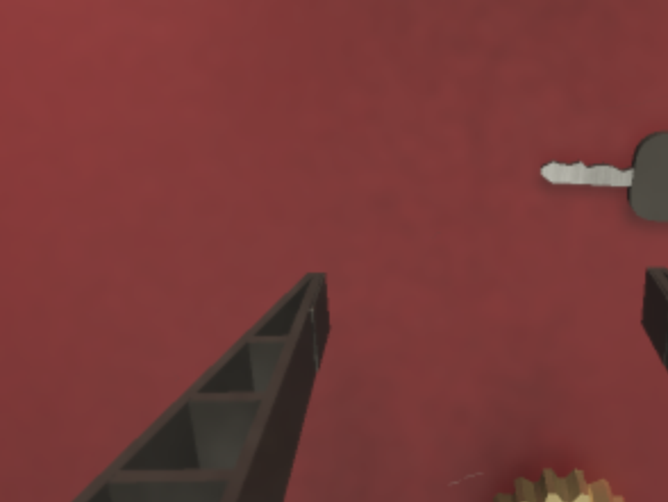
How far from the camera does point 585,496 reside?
224 millimetres

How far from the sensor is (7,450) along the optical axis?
0.263 meters

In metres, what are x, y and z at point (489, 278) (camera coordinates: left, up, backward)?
(-0.050, -0.008, -0.204)

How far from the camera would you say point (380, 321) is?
217 millimetres

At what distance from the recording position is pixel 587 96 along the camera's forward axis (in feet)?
0.566

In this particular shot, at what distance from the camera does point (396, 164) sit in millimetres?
191

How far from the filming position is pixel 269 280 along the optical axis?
0.708 feet

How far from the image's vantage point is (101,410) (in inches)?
9.81

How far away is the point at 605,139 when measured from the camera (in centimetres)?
17.7
